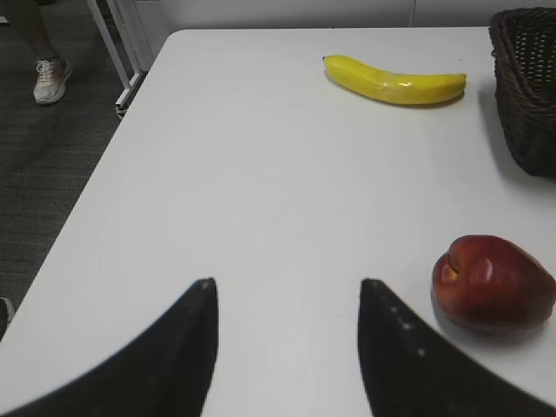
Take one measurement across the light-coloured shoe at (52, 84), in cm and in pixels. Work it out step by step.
Real size ≈ 18.1 cm
Edges: (50, 103), (55, 58)
Size in pixels = sqrt((55 - 50)^2 + (103 - 58)^2) = 45 px
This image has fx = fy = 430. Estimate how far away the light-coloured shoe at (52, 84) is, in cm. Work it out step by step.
Distance = focal length * real size / size in pixels = 430 * 18.1 / 45 = 173.0 cm
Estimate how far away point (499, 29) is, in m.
0.435
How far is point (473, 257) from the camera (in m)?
0.298
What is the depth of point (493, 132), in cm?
45.8
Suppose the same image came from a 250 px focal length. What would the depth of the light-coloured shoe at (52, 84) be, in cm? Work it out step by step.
Distance = focal length * real size / size in pixels = 250 * 18.1 / 45 = 100.6 cm
